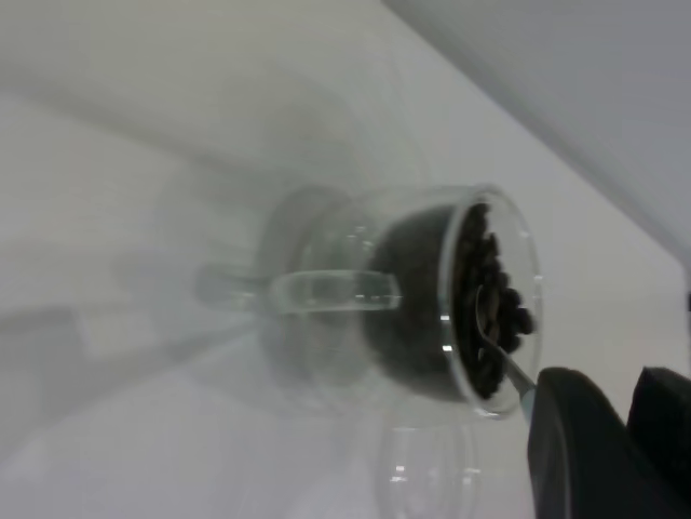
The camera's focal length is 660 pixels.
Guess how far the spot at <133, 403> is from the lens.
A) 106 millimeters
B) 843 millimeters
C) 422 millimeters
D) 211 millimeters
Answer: D) 211 millimeters
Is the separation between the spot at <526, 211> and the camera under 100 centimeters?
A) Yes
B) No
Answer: A) Yes
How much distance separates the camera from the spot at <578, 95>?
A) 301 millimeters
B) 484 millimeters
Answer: B) 484 millimeters
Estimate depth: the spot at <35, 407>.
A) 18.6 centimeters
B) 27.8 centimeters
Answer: A) 18.6 centimeters
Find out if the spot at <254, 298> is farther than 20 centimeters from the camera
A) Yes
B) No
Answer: A) Yes
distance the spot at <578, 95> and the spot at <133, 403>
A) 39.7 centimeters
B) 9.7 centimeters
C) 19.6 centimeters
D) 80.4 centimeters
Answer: A) 39.7 centimeters
